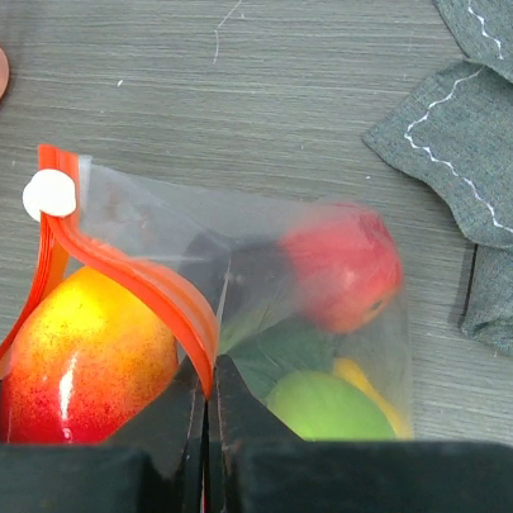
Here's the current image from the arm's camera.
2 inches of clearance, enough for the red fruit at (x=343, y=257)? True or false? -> False.
